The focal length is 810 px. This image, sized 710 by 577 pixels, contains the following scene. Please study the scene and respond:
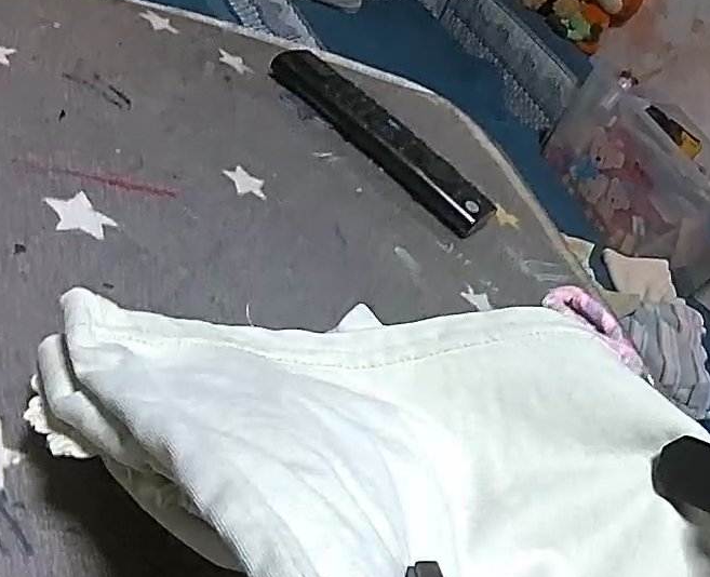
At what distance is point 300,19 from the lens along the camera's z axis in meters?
1.560

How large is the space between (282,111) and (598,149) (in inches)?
45.69

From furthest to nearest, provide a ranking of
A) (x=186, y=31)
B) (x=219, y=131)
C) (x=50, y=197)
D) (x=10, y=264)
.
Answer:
(x=186, y=31) > (x=219, y=131) > (x=50, y=197) > (x=10, y=264)

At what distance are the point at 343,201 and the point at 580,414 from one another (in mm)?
227

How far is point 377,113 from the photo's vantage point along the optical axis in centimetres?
48.6

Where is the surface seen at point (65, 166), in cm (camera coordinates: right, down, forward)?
(-12.1, -5.3, 32.1)

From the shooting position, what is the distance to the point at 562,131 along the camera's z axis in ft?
5.123

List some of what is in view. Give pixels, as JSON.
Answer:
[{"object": "pale cream garment", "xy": [359, 429]}]

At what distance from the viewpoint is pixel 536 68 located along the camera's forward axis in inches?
67.33

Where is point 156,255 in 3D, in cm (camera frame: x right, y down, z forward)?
(-7.8, -1.4, 31.0)

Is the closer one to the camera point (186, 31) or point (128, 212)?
point (128, 212)

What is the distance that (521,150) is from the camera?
1.545 m

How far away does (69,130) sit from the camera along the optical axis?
340 millimetres

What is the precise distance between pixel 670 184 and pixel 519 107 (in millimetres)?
464

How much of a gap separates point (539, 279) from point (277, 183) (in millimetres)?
178

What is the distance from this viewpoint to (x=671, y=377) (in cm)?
113.1

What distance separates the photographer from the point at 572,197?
4.944ft

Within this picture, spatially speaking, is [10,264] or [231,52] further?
[231,52]
